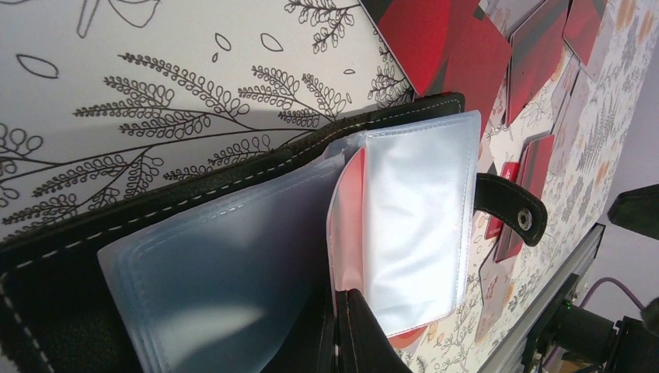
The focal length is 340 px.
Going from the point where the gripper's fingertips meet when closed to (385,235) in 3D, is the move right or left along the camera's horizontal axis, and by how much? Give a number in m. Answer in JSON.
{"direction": "right", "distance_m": 0.019}

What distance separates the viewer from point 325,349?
0.064 m

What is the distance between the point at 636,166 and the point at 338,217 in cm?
75.2

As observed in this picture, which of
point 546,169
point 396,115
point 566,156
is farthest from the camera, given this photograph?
point 566,156

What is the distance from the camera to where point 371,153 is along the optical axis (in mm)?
116

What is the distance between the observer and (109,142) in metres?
0.067

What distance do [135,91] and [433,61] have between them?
0.340ft

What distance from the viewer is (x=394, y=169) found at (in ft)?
0.398

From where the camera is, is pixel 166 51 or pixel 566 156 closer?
pixel 166 51

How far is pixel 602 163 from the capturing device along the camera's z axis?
47.9cm

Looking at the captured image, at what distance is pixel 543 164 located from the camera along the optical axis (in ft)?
0.895

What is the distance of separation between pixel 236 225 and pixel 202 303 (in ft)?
0.063

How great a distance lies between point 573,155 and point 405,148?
0.314 metres

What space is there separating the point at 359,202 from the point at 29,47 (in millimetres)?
93

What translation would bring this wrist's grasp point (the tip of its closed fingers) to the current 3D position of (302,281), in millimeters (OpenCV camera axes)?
(-10, -6, 3)

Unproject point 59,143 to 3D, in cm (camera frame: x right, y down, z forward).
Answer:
(-5.0, -0.8, 6.2)

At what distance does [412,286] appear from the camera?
14.4 cm

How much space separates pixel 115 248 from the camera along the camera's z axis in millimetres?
64

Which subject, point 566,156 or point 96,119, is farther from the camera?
point 566,156

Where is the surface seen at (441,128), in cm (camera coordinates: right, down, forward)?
(4.0, -2.1, 12.2)

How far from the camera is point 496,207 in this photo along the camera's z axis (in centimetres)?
15.3

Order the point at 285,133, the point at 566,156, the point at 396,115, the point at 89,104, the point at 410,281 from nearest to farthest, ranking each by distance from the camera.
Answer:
the point at 89,104 → the point at 285,133 → the point at 396,115 → the point at 410,281 → the point at 566,156

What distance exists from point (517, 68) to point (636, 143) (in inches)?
24.21

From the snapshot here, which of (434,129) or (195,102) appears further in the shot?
(434,129)

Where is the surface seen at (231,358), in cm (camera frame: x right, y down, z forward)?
(-2.6, 4.6, 8.8)

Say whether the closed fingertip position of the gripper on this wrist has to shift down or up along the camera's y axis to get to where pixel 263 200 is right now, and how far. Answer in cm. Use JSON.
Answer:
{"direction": "up", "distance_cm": 3.1}

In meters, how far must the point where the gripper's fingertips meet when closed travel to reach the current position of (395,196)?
0.048
